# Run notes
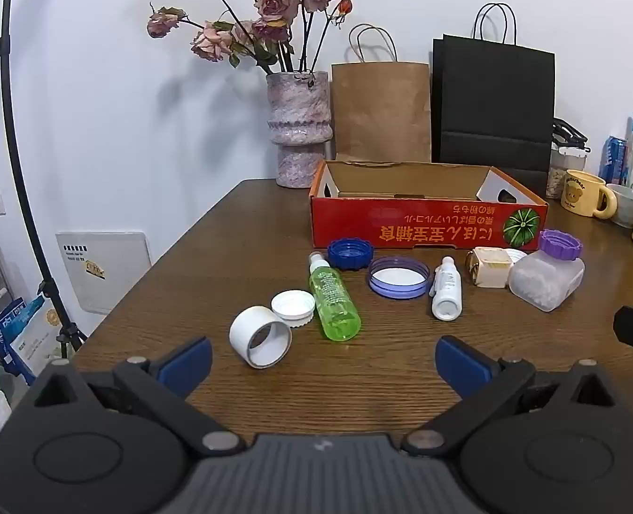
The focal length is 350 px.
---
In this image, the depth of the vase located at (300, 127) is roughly 646 millimeters.
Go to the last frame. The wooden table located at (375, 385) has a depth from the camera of 252 millimeters.
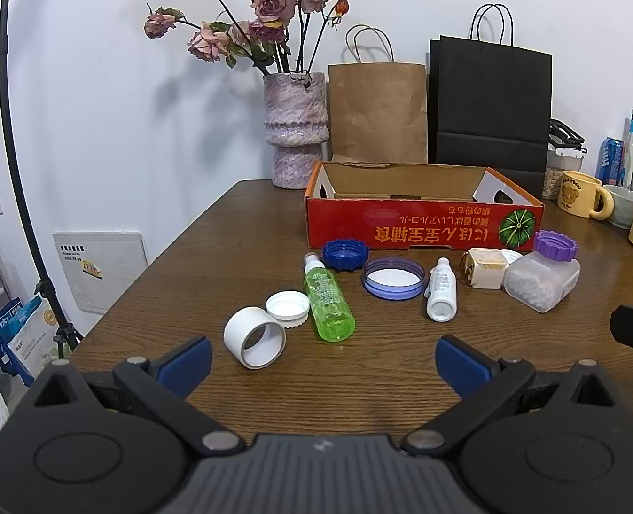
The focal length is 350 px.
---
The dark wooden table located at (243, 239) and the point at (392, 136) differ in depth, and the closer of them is the dark wooden table located at (243, 239).
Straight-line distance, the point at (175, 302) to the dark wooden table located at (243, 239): 167 millimeters.
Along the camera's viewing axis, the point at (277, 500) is 44 millimeters out.
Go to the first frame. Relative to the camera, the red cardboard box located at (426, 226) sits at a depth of 433 millimeters.
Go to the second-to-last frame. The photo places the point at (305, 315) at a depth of 313 millimeters.
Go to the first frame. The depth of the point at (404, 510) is 41 millimeters.
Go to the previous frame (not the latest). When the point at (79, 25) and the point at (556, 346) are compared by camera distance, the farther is the point at (79, 25).
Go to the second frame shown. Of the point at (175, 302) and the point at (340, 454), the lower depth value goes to the point at (340, 454).
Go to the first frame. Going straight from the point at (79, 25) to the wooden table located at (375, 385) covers 1141 millimeters.
